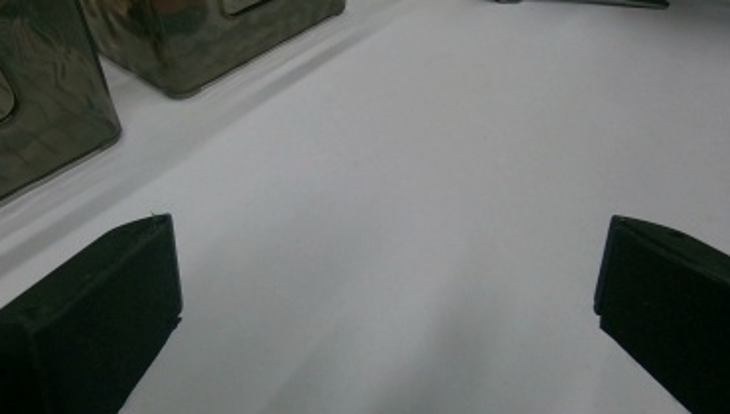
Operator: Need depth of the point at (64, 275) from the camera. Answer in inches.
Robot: 2.6 inches
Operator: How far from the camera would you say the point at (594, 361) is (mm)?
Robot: 151 millimetres
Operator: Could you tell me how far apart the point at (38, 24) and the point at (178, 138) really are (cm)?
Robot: 7.0 centimetres
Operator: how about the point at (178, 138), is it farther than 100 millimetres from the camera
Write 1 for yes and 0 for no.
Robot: 1
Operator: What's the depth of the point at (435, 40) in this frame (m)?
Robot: 0.291 metres
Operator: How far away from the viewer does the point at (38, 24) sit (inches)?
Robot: 5.5 inches
